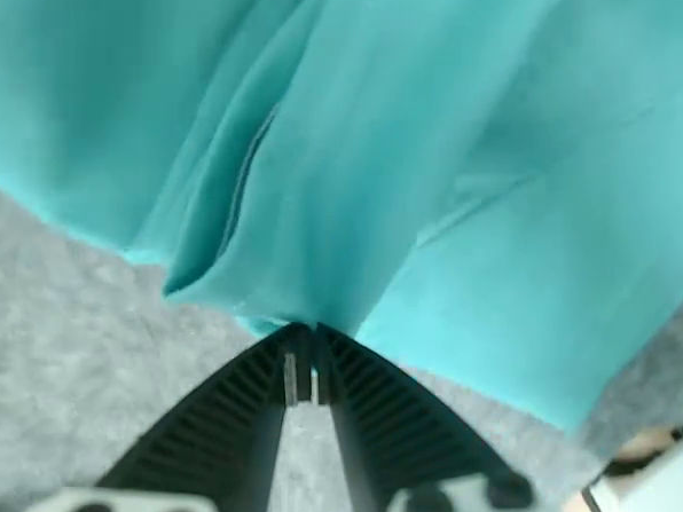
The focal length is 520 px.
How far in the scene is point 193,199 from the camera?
13.8 cm

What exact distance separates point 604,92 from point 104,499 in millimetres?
160

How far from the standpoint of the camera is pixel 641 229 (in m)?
0.174

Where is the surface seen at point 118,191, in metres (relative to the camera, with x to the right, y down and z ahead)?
(-0.060, -0.017, 0.140)

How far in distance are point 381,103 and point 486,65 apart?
0.029 metres

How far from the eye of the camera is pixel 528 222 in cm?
17.0

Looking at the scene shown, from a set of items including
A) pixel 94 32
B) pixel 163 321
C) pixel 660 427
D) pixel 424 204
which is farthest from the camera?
pixel 660 427

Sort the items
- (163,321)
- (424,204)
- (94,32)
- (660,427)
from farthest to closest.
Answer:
(660,427) → (163,321) → (424,204) → (94,32)

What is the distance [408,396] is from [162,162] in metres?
0.091

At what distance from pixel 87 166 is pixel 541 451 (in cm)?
19.7

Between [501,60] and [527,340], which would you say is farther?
[527,340]

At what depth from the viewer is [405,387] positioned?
0.106 meters

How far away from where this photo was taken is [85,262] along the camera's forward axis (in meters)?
0.164

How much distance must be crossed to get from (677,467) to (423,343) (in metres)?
0.128

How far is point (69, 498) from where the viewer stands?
73mm

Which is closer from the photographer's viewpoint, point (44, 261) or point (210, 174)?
point (210, 174)

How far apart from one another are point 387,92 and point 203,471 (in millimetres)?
100

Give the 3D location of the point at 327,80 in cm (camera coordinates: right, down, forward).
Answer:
(-0.4, -4.5, 13.3)

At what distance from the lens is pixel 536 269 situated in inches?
6.99

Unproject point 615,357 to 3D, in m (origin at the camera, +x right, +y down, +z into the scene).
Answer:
(0.102, 0.038, 0.193)

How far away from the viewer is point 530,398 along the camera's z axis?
0.201 m

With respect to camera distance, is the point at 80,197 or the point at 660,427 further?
the point at 660,427

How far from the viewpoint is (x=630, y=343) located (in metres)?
0.190
